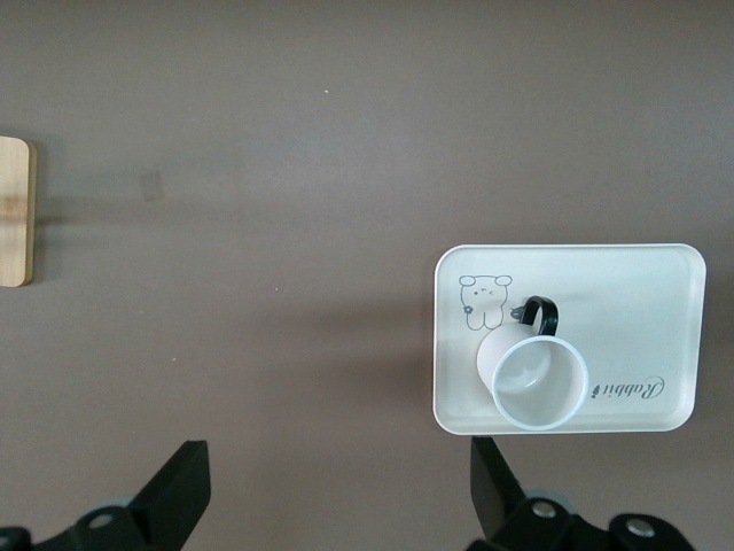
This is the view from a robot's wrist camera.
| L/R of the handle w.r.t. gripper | right |
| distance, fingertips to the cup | 405 millimetres |
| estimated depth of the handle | 432 millimetres |
